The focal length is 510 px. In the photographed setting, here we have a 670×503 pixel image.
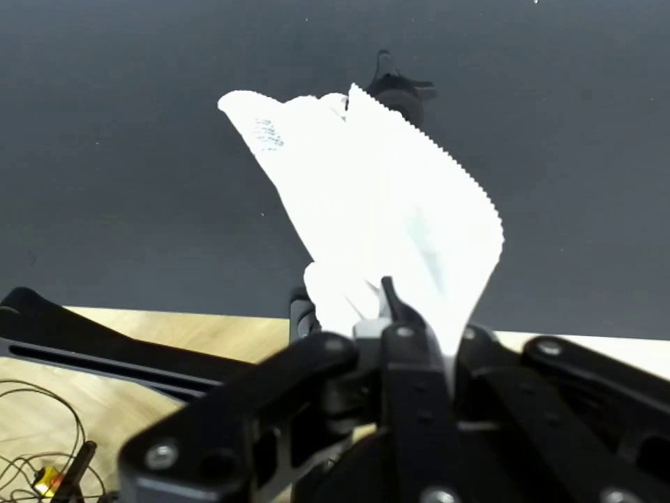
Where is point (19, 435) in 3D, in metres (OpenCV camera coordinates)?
(-1.191, 0.696, 1.889)

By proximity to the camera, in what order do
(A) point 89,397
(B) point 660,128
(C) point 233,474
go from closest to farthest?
(C) point 233,474
(B) point 660,128
(A) point 89,397

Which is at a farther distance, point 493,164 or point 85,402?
point 85,402

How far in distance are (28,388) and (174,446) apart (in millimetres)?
2035

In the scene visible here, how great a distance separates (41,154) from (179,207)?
0.136 m

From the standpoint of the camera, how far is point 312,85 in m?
0.440

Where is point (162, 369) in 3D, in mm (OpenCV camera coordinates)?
(-122, 83, 357)

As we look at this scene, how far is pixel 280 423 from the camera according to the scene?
0.101m

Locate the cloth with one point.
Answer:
[375, 189]

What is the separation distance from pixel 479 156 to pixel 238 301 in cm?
29.1

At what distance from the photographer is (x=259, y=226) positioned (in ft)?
1.677

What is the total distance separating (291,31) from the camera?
419 millimetres

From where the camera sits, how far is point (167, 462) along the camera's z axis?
83 mm

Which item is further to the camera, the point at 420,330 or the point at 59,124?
the point at 59,124

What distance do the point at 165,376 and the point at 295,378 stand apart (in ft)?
0.929

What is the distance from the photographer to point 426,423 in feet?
0.291

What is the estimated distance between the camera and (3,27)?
16.57 inches

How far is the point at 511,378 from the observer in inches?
4.05
